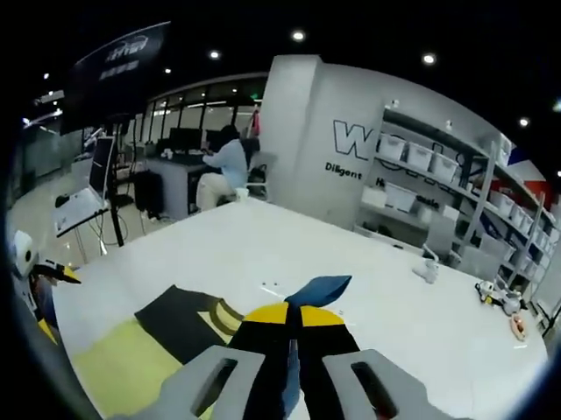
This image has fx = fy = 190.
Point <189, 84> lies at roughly 3.15 meters from the camera.
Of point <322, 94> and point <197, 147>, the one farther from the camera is point <197, 147>.
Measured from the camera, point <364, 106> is 2.06 meters away.
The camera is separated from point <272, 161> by 2.12 meters.
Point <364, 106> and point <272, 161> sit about 1.50 meters from each other.
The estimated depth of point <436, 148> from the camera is 1.82 meters.
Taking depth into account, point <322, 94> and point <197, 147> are 2.10 meters apart.
